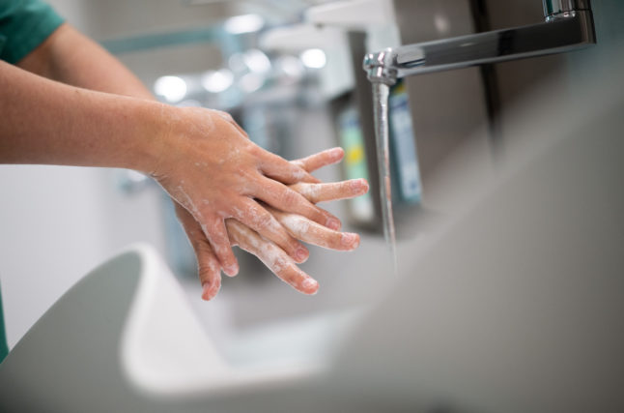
closer to camera: the surface at [607, 346] or the surface at [544, 35]?
the surface at [607, 346]

closer to camera: the surface at [490, 73] or the curved faucet spout?
the curved faucet spout

Report the point-to-point distance between the curved faucet spout at [485, 46] and the surface at [548, 276]. Roughly is fine.
11 in

Report the point-to-point distance between the surface at [607, 346] and the surface at [544, 35]. Roughly is fine.
12 in

From this vantage point, how far off is the surface at [548, 276]? Roughly is fine.
22 in

